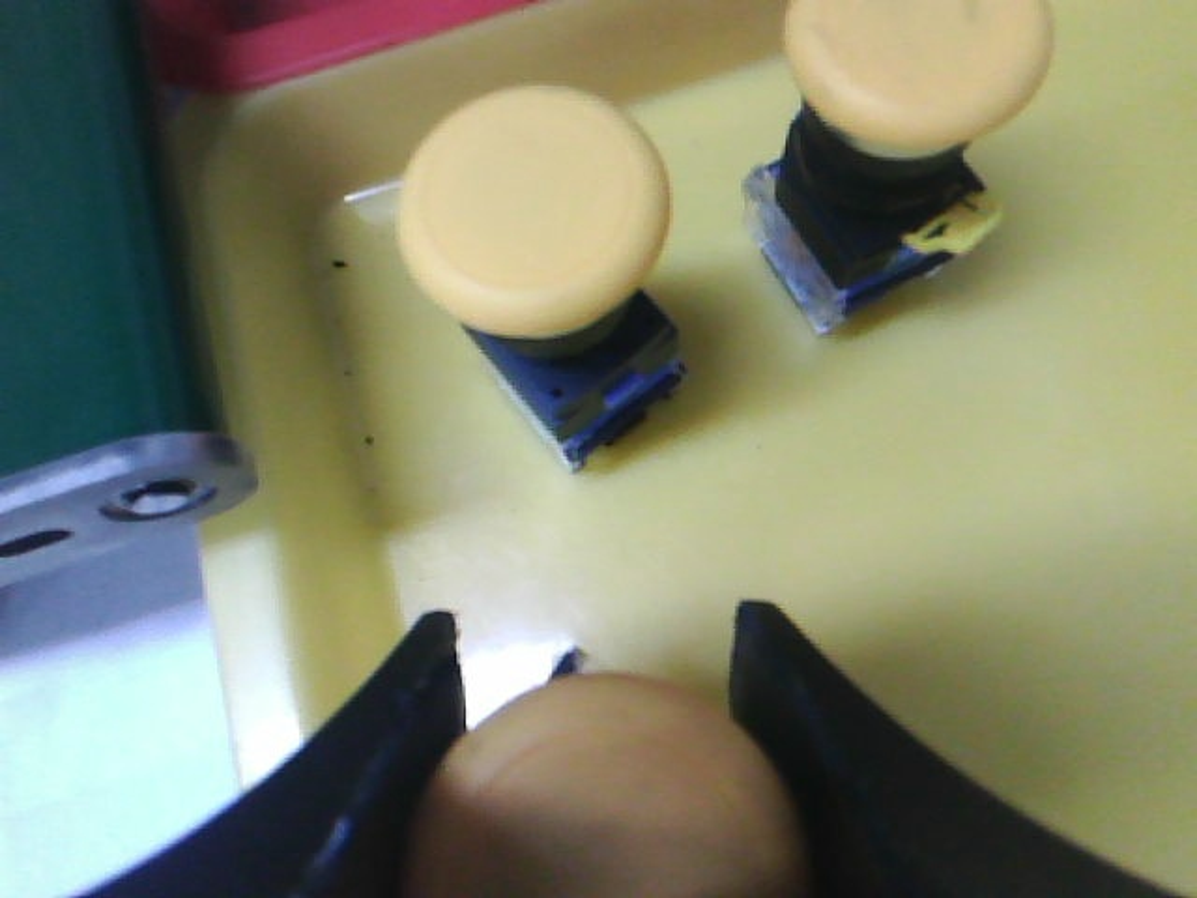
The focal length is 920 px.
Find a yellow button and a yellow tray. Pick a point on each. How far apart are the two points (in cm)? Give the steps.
Yellow button: pixel (533, 197), depth ≈ 12.5 cm
Yellow tray: pixel (954, 481), depth ≈ 18.7 cm
Gap in the image plane ≈ 9.1 cm
Depth gap = 18.7 − 12.5 = 6.2 cm
Total distance = √(gap in the image plane² + depth gap²) = √(9.1² + 6.2²) = 11.0 cm
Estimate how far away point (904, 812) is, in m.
0.07
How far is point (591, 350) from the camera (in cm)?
15.5
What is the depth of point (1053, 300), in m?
0.20
